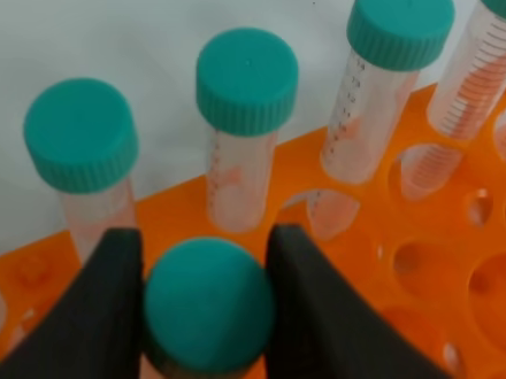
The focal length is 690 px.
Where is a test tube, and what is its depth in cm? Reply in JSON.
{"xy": [206, 303], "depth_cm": 10.3}
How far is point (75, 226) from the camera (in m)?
0.16
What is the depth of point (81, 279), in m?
0.10
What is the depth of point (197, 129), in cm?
27.9
